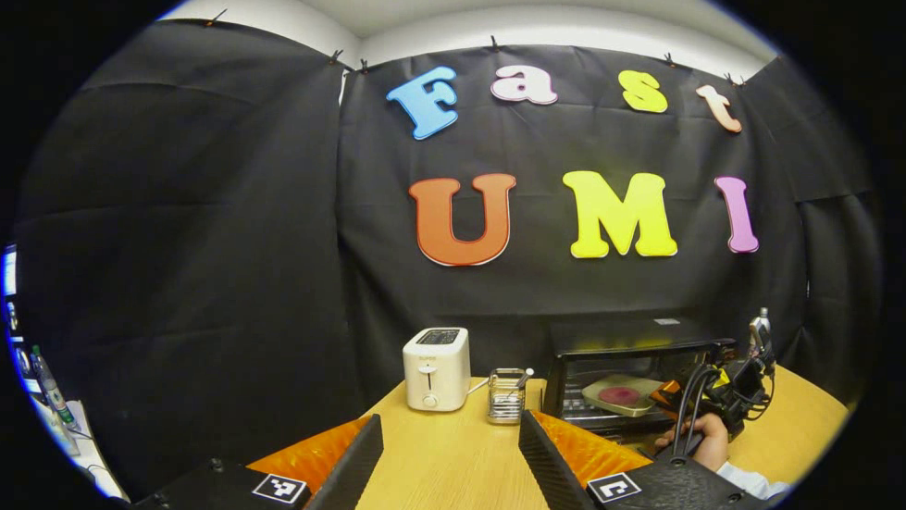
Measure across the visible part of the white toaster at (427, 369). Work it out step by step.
True size ≈ 12.4 cm
Edge pixels: (404, 369), (469, 369)
Size in pixels = 469 − 404 = 65 px
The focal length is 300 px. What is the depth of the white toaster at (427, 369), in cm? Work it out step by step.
Distance = focal length × true size ÷ size in pixels = 300 × 12.4 ÷ 65 = 57.2 cm
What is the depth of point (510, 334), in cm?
75.8
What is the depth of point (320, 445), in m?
0.103
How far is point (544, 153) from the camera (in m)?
0.762
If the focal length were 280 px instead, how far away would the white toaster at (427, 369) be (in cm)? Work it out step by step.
Distance = focal length × true size ÷ size in pixels = 280 × 12.4 ÷ 65 = 53.4 cm
